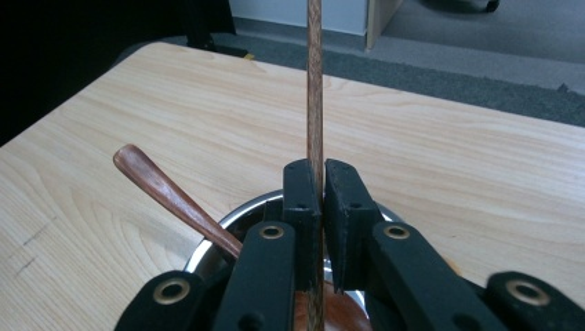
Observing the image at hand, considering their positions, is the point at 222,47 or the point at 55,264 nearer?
the point at 55,264

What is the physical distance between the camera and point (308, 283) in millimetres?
80

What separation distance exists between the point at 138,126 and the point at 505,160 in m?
0.35

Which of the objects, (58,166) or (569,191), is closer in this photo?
(569,191)

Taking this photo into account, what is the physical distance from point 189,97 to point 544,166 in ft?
1.12

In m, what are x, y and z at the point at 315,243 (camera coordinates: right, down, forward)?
(0.006, 0.020, 0.078)

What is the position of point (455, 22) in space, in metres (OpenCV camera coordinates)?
(0.803, -0.696, 1.451)

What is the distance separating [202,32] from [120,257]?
1.31 metres

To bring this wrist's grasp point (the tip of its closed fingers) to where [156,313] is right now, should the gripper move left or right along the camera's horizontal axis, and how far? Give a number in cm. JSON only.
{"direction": "left", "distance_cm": 3.2}

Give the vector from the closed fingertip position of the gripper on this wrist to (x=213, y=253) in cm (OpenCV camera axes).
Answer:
(-5.3, 4.3, 5.6)

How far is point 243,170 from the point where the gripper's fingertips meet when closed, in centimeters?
16.2

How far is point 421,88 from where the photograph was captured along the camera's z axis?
3.871 ft

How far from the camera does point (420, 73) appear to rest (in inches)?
48.86

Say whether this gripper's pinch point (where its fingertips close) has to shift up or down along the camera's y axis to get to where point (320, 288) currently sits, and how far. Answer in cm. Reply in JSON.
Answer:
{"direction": "down", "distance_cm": 2.9}

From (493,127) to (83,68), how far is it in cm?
143.2

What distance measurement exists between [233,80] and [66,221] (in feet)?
0.71

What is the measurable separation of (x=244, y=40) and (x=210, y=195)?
151.4 centimetres

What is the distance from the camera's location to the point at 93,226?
247 millimetres

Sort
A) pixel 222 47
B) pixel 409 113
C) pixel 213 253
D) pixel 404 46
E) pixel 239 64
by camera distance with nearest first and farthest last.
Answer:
pixel 213 253 < pixel 409 113 < pixel 239 64 < pixel 404 46 < pixel 222 47

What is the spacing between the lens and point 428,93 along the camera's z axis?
3.816ft

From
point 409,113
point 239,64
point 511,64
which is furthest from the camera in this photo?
point 511,64

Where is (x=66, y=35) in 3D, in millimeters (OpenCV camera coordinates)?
(-840, -487, 1112)

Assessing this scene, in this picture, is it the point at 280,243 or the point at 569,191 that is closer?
the point at 280,243

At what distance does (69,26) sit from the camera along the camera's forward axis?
1107 mm

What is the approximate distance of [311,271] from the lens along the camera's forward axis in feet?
0.26

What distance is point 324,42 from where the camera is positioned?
4.855ft

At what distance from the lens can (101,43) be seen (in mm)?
1224
